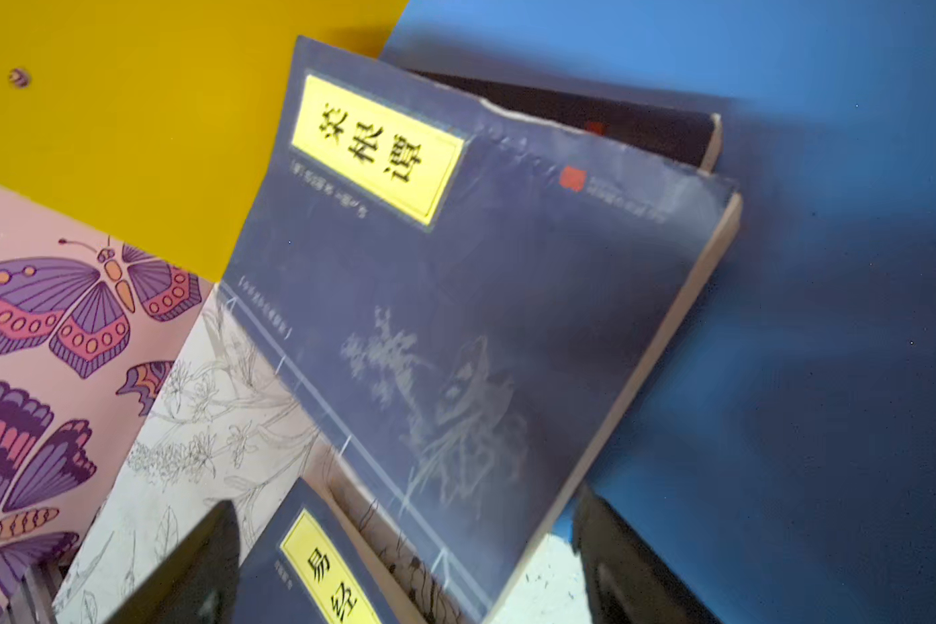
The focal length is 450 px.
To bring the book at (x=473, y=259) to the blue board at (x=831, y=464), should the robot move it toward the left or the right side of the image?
right
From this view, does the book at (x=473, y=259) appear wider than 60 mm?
Yes.
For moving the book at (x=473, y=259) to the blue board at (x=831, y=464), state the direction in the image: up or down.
down
